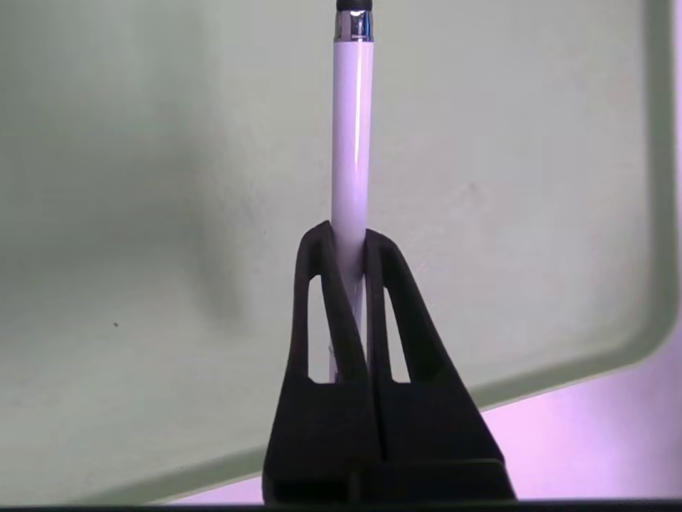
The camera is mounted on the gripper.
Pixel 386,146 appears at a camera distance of 22 cm.
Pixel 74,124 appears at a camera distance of 19 cm.
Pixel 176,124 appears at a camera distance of 20 cm.
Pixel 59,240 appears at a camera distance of 19 cm.
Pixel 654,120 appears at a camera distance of 25 cm.
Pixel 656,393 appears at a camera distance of 28 cm.
